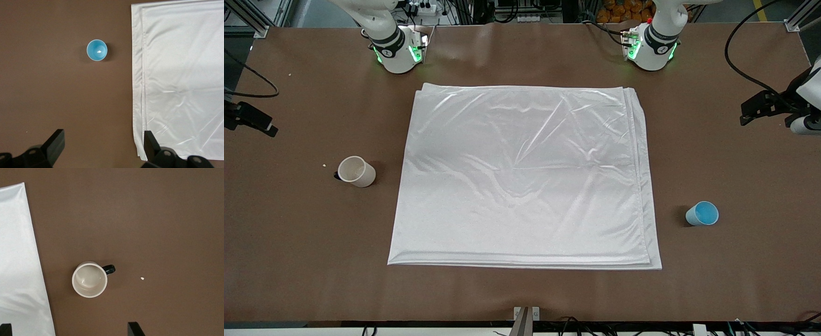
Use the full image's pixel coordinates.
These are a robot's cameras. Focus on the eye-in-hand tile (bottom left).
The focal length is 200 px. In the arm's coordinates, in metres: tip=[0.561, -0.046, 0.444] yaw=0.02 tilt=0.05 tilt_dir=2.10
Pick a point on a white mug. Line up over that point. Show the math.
White mug: pixel (89, 280)
Spot straight below the gripper: (81, 265)
Offset right in the picture ≈ 0.023 m
Offset up in the picture ≈ -0.052 m
Picture right, in the arm's axes = (cos(yaw), sin(yaw)) = (cos(0.02), sin(0.02)) = (1.000, 0.020)
Picture up, in the arm's axes = (-sin(yaw), cos(yaw)) = (-0.020, 1.000)
Move = offset right × picture right + offset up × picture up = 0.023 × (1.000, 0.020) + (-0.052) × (-0.020, 1.000) = (0.024, -0.052) m
Target = tip + move = (0.561, -0.046) + (0.024, -0.052) = (0.585, -0.098) m
Length of the move = √(0.024² + (-0.052)²) = 0.057 m
Lined up already (within 0.02 m)? 0.057 ≥ 0.02, so no
